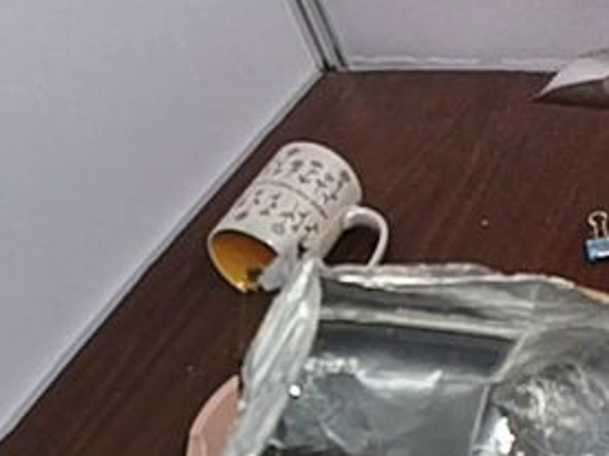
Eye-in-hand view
* **depth to the point at (541, 305) (cm):** 17
* **the point at (374, 316) distance from lens (cm):** 16
* **camera distance difference the point at (159, 210) vs the point at (102, 380) (cm):** 15
* **the point at (482, 186) distance from the point at (102, 380) (cm):** 38
* **closer to camera (the point at (482, 329) vs the point at (197, 437)):** point at (482, 329)
